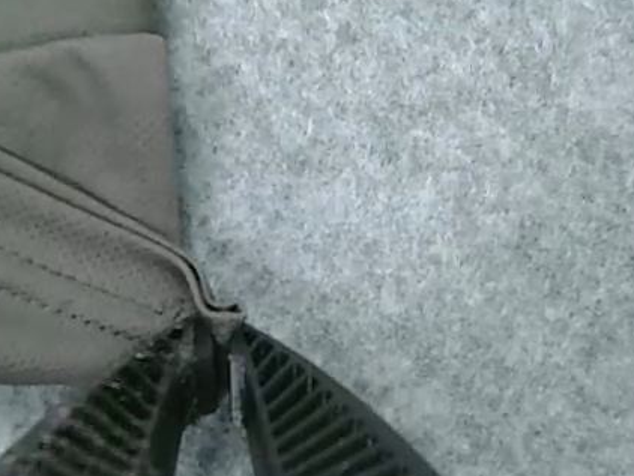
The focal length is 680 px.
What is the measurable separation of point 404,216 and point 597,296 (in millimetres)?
55

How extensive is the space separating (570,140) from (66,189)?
5.16 inches

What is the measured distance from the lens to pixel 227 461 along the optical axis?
0.559 ft

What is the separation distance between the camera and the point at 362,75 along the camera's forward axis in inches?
7.24

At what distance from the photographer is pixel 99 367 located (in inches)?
5.60

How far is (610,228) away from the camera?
19.0 centimetres

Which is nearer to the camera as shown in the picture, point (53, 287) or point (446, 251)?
point (53, 287)

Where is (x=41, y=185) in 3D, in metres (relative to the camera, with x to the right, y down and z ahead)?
(-0.060, -0.012, 0.146)

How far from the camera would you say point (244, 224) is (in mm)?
175

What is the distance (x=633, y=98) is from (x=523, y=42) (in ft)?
0.110

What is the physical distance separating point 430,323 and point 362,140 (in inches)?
2.00

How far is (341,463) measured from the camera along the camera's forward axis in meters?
0.098

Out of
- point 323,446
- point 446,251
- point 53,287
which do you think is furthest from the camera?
point 446,251

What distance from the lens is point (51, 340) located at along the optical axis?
14.1 centimetres

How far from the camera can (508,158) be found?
187 mm

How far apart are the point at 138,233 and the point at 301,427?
2.57 inches

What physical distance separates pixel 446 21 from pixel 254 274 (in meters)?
0.086

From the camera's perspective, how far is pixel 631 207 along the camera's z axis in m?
0.191

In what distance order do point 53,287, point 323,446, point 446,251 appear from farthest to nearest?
point 446,251, point 53,287, point 323,446

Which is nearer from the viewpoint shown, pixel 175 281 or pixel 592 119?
pixel 175 281

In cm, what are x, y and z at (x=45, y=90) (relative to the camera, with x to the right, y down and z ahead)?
(-6.1, -3.3, 15.2)

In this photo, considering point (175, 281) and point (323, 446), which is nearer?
point (323, 446)

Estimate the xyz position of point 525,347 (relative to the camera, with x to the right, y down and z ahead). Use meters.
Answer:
(0.054, 0.028, 0.182)
